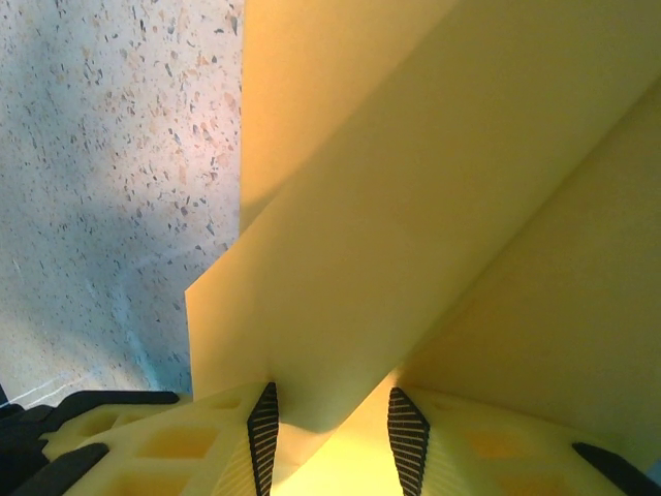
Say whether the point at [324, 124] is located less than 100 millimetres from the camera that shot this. yes
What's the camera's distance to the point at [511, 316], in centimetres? 6.6 centimetres
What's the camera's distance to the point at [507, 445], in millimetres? 64 millimetres
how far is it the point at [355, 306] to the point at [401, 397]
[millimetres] 24 millimetres
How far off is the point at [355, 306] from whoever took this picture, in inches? 3.0 inches
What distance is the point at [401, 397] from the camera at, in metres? 0.084 metres
